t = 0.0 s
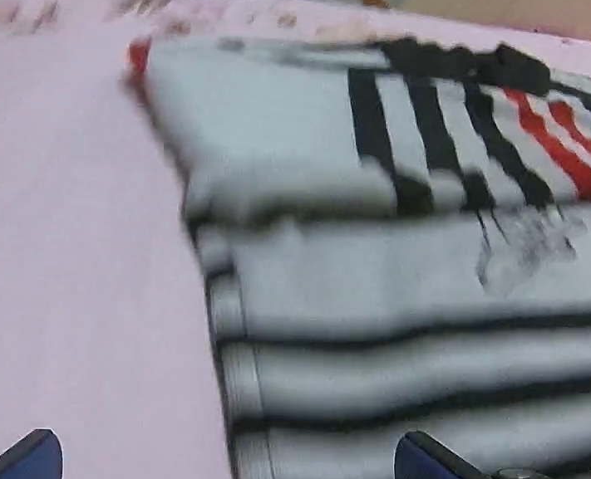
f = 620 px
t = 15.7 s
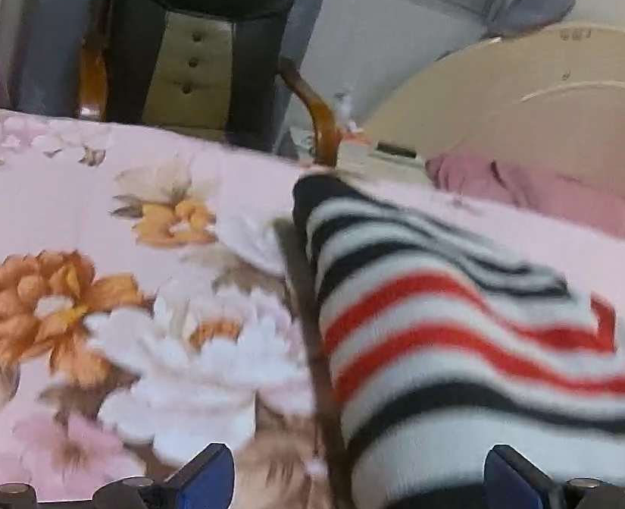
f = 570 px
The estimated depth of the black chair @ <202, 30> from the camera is 1.281 m.
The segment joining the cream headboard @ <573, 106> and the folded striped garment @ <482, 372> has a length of 1.852 m.
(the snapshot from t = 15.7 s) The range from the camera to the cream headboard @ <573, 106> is 1.796 m.
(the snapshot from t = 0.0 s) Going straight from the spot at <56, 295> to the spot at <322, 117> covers 0.180 m.
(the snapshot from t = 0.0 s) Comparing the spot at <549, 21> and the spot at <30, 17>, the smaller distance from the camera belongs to the spot at <30, 17>.
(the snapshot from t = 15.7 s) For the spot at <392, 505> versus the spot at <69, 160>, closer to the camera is the spot at <392, 505>.
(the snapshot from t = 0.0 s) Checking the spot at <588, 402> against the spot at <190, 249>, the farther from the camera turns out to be the spot at <190, 249>.
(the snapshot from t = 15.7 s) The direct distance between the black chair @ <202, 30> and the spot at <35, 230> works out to 1.101 m.
